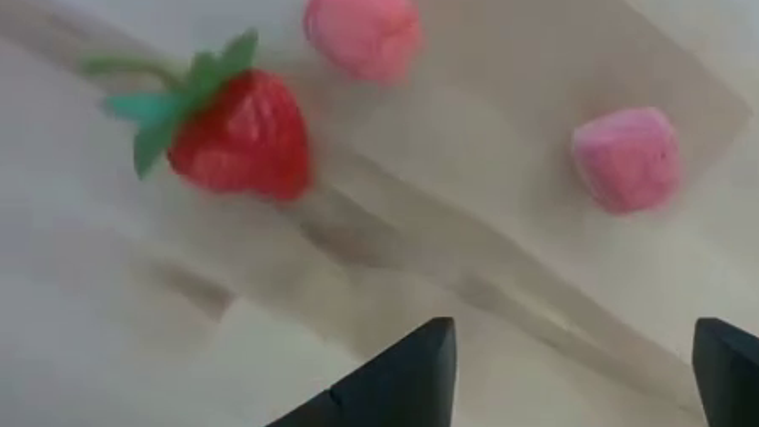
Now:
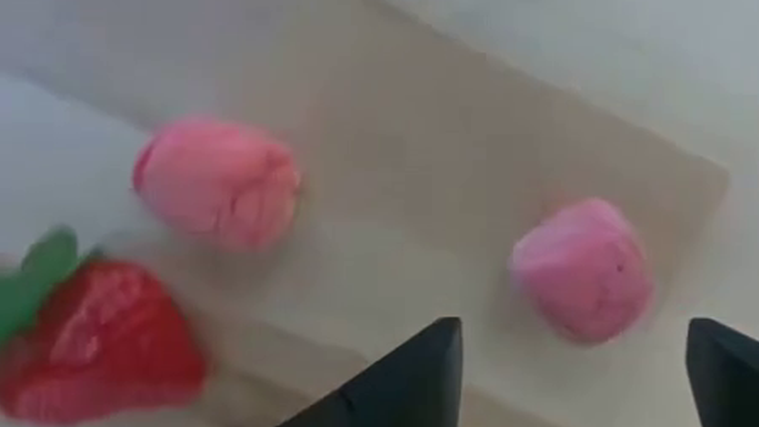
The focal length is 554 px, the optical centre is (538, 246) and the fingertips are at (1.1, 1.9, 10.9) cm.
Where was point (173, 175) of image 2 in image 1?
[344, 9]
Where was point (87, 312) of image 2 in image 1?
[249, 106]
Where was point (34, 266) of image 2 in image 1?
[231, 56]
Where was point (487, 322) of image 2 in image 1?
[535, 190]
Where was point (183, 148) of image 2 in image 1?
out of view
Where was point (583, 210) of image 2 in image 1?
[639, 112]
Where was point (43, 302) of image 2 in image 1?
[219, 90]
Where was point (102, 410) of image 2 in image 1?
[241, 188]
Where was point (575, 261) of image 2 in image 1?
[630, 145]
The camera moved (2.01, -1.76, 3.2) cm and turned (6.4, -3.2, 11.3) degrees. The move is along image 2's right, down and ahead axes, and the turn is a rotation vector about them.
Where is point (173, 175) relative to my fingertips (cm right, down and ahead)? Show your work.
Same point in image 1: (344, 9)
Lens distortion: small
With the camera's turn undone = (344, 9) rotated by (-6.4, 3.2, -11.3) degrees = (350, 119)
Parallax in x = 350 - 173 = 177 px
Pixels from centre = 350 - 538 = -188 px
Depth = (focal length * move right - pixels from centre * move ahead) / parallax = (554 * 2.01 - (-188) * 3.2) / 177 = (1113.54 - (-601.6)) / 177 = 1715.14 / 177 = 9.7 cm
Right of the camera = (x - centre x) * depth / focal length = (173 - 538) * 9.7 / 554 = -6.4 cm
Down from the camera = (y - centre y) * depth / focal length = (175 - 246) * 9.7 / 554 = -1.2 cm
From the fingertips = (right, down, depth) - fingertips = (-6.4, -1.2, 9.7) - (1.1, 1.9, 10.9) = (-7.5, -3.1, -1.2) cm
Would closing now pinch that exact spot? no
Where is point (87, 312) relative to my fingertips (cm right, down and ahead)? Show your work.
Same point in image 1: (249, 106)
Lens distortion: small
With the camera's turn undone = (249, 106) rotated by (-6.4, 3.2, -11.3) degrees = (277, 226)
Parallax in x = 277 - 87 = 190 px
Pixels from centre = 277 - 538 = -261 px
Depth = (focal length * move right - pixels from centre * move ahead) / parallax = (554 * 2.01 - (-261) * 3.2) / 190 = (1113.54 - (-835.2)) / 190 = 1948.74 / 190 = 10.3 cm
Right of the camera = (x - centre x) * depth / focal length = (87 - 538) * 10.3 / 554 = -8.4 cm
Down from the camera = (y - centre y) * depth / focal length = (312 - 246) * 10.3 / 554 = 1.2 cm
From the fingertips = (right, down, depth) - fingertips = (-8.4, 1.2, 10.3) - (1.1, 1.9, 10.9) = (-9.5, -0.7, -0.6) cm
Would closing now pinch that exact spot? no
